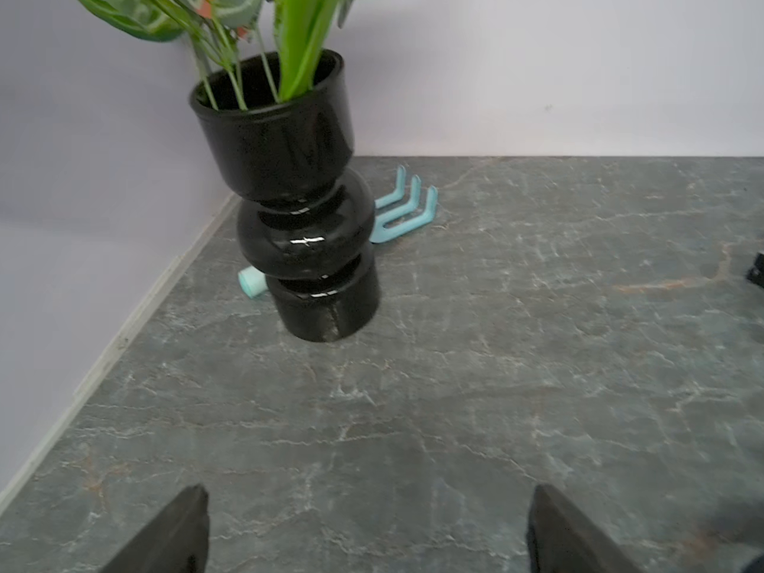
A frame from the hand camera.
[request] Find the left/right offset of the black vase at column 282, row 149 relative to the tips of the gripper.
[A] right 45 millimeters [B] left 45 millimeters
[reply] B
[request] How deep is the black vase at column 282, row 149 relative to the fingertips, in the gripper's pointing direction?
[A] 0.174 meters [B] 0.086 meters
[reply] A
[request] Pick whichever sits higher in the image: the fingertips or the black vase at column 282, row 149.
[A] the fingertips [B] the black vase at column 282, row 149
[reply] B
